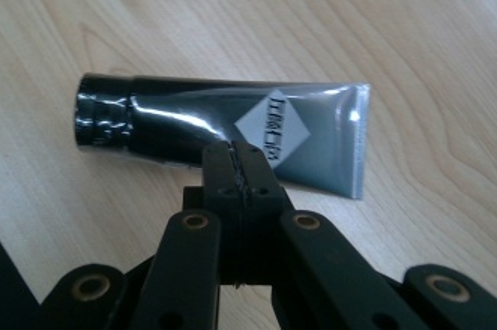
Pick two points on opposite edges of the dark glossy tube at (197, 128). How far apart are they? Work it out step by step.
Actual size ~ 14.2 cm
Endpoints: (74, 120), (364, 141)
Size in the image = sqrt((364 - 74)**2 + (141 - 120)**2) = 291 px
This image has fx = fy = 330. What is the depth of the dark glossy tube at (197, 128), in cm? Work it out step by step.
Distance = focal length * actual size / size in the image = 330 * 14.2 / 291 = 16.1 cm
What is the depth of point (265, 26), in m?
0.18
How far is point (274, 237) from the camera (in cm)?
7.7
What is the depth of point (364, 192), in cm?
17.5
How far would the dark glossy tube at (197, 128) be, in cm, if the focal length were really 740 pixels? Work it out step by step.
Distance = focal length * actual size / size in the image = 740 * 14.2 / 291 = 36.1 cm
